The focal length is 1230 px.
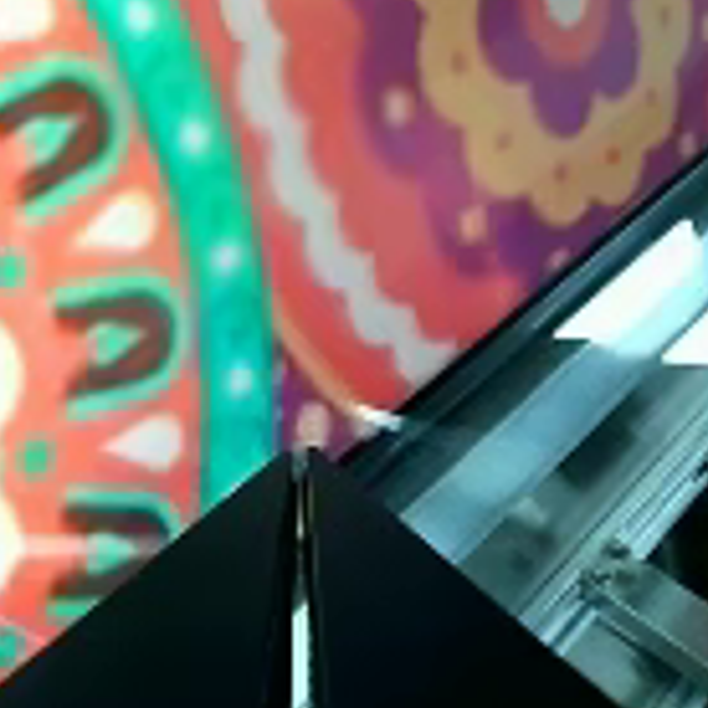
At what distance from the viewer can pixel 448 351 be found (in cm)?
56.1

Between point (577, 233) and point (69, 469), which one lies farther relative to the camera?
point (577, 233)

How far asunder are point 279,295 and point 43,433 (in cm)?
11.3

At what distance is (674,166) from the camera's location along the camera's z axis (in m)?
0.680

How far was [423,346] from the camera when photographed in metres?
0.549

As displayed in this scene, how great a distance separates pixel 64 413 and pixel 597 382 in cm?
30.2

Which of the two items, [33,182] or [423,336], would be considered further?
[423,336]

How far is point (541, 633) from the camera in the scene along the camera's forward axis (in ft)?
1.922

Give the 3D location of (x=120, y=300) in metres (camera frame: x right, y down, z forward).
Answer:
(-0.081, -0.019, 0.425)

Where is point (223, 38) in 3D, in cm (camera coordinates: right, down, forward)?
(-4.7, -11.4, 43.9)

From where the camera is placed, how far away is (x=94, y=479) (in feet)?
1.407

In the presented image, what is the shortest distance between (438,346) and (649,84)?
204 millimetres

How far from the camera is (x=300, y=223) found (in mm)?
483

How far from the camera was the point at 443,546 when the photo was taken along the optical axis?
54.8cm

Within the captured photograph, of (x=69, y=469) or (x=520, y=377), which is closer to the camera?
(x=69, y=469)

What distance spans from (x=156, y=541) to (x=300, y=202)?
0.141 m

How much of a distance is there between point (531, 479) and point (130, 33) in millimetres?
294

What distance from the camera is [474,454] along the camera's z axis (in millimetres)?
560

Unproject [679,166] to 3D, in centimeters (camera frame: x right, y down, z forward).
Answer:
(17.9, -10.3, 68.4)

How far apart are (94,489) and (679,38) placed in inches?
16.41

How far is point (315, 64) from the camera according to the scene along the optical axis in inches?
18.65
